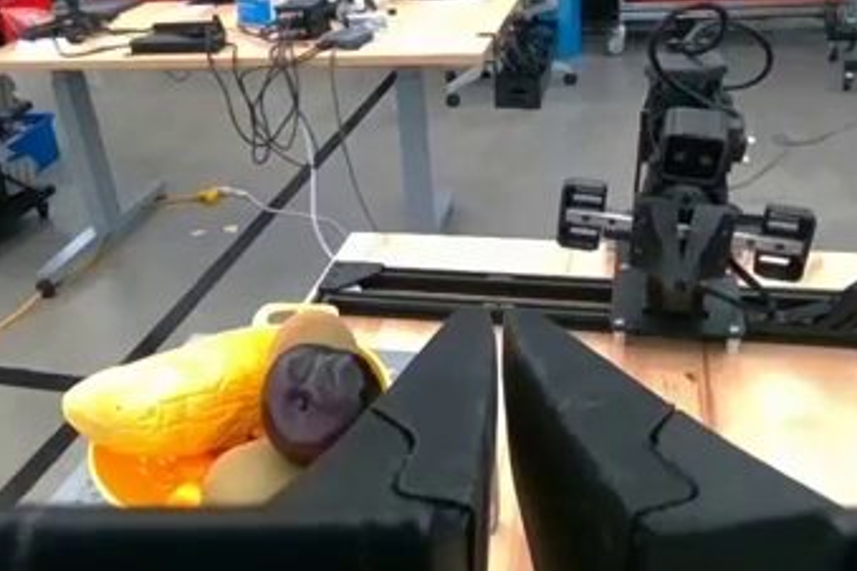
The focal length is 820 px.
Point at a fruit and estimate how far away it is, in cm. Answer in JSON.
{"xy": [322, 387], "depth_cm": 36.8}
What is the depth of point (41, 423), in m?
2.085
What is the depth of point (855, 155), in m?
3.117
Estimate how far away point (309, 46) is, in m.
2.181
